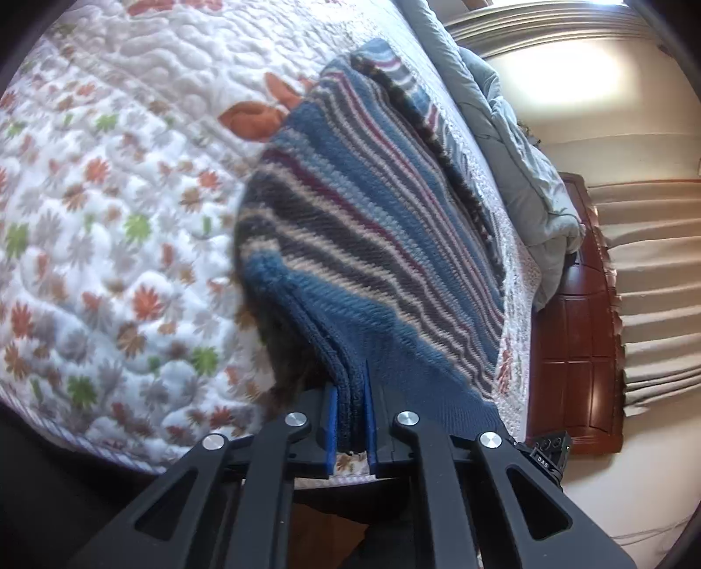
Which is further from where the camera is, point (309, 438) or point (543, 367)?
point (543, 367)

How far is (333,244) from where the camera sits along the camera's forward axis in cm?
16.5

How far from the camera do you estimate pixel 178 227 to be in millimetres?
98

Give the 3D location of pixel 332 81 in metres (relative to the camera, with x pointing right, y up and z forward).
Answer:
(-0.015, 0.175, 0.164)

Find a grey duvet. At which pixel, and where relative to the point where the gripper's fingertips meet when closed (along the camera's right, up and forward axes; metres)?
[522,175], offset (0.659, 0.506, 0.671)

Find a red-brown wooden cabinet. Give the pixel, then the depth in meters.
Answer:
[574, 333], 0.984 meters

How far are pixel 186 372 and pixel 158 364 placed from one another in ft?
0.044

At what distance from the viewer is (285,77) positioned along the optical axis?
14.0cm

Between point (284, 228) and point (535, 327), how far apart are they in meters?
1.384

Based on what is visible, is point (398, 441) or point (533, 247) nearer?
point (398, 441)

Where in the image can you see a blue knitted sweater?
(373,245)

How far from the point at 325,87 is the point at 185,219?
0.147 m

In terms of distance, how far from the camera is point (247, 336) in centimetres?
12.2

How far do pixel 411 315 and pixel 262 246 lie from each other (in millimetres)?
148

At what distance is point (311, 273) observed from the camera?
150 mm

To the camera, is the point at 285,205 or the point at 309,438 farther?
the point at 285,205

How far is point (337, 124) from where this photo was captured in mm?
170

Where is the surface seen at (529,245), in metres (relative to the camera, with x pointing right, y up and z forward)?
(0.757, 0.222, 0.939)

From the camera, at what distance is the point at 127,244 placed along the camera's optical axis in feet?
0.259

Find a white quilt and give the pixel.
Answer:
(101, 228)

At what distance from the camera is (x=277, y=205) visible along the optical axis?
132 millimetres
